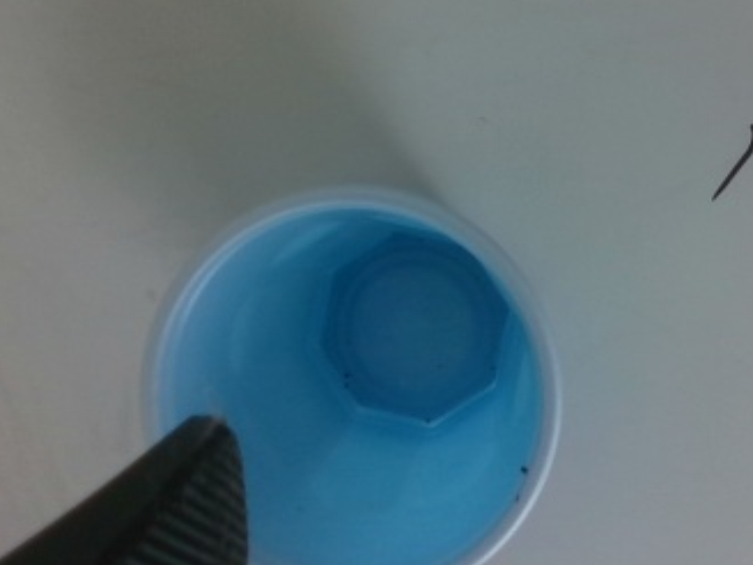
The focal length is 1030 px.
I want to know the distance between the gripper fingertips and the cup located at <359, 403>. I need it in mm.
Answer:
135mm
